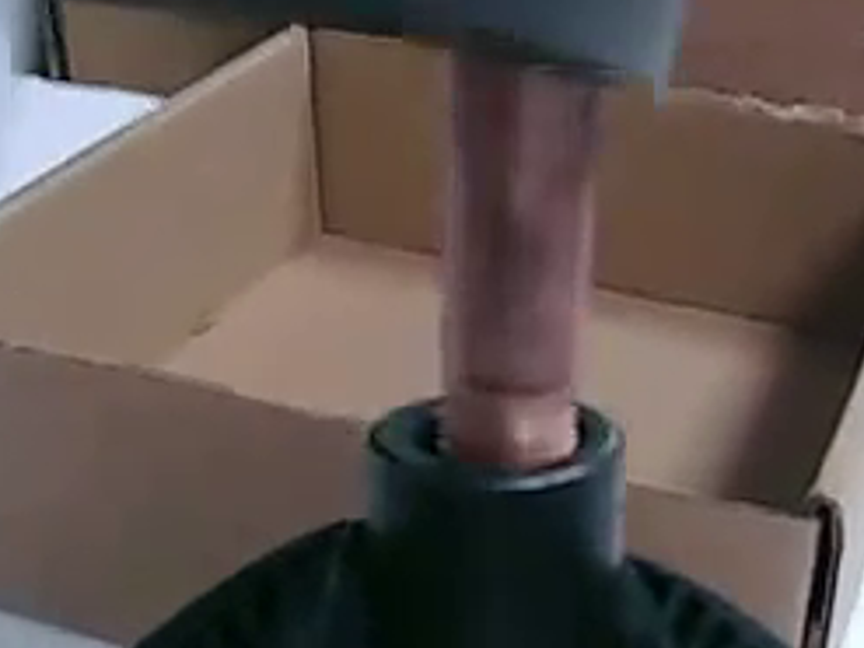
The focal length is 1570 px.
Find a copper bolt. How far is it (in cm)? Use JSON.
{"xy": [526, 124], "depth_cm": 11.0}
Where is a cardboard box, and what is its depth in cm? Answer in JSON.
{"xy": [120, 387], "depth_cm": 23.6}
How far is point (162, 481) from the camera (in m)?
0.241
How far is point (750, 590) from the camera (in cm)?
21.9
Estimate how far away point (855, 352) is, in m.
0.362
